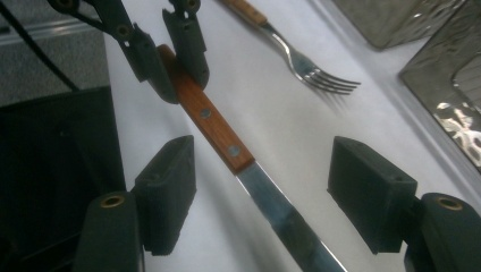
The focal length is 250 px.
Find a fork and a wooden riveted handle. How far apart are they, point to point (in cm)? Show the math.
Fork: at (310, 74), depth: about 21.2 cm
Wooden riveted handle: at (211, 122), depth: about 11.3 cm
Gap in the image plane: about 8.7 cm
Depth gap = 21.2 - 11.3 = 9.9 cm
Total distance = sqrt(gap in the image plane^2 + depth gap^2) = sqrt(8.7^2 + 9.9^2) = 13.2 cm
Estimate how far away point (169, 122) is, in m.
0.179
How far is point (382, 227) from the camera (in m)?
0.071
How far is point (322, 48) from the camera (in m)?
0.232
